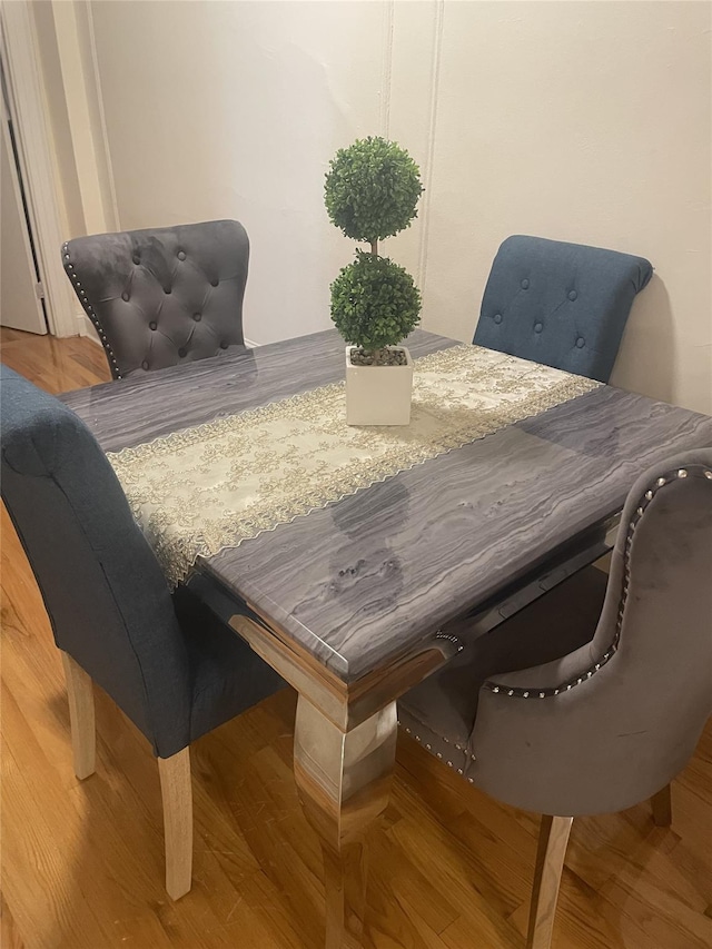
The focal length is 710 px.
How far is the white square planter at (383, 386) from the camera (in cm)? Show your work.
Opposite edges: (392, 346), (392, 426)
Actual size ≈ 15.4 cm
Apparent size = 426 - 346 = 80 px
Depth = focal length × actual size / apparent size = 710 × 15.4 / 80 = 136.7 cm
